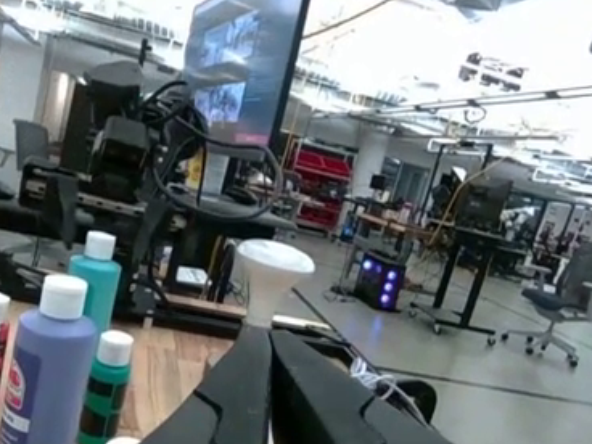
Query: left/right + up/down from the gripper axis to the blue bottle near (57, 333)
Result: Left by 11.2 cm, then down by 9.7 cm.
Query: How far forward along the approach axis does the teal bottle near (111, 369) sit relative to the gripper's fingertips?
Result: Approximately 27.4 cm.
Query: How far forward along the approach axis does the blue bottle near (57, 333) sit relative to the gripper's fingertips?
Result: Approximately 18.9 cm.
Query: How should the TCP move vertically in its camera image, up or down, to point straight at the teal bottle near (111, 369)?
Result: Down.
